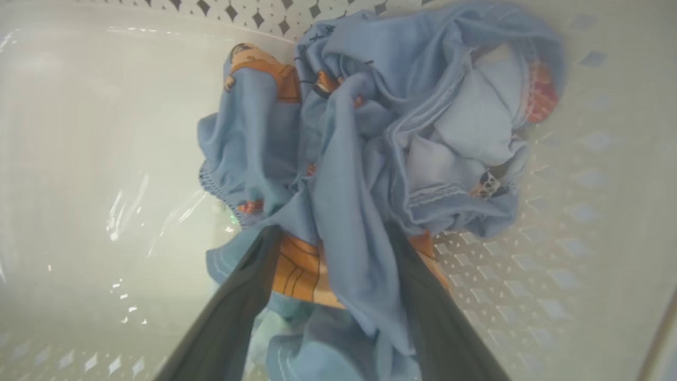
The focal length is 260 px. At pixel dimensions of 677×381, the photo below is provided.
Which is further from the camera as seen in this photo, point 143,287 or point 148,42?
point 143,287

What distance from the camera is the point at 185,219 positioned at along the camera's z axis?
14.8 centimetres

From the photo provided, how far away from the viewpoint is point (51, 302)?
13.4cm

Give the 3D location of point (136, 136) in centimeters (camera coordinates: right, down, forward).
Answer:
(-10.3, -2.4, 13.0)

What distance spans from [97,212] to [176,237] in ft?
0.135

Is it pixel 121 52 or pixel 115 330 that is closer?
pixel 121 52

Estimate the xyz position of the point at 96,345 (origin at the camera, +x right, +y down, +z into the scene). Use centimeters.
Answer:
(-13.8, 9.3, 14.0)

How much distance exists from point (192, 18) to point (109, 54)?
45 mm

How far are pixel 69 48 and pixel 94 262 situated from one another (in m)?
0.110

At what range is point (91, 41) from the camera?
111 millimetres

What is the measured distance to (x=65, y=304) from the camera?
0.449 ft

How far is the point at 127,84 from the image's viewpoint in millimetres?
122

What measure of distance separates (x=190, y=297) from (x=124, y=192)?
0.240ft

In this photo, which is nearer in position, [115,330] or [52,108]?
[52,108]

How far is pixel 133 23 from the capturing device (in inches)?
4.27

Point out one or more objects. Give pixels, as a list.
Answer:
- clothes (370, 133)

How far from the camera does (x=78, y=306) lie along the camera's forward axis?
13.9 centimetres

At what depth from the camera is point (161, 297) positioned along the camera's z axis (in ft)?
0.499
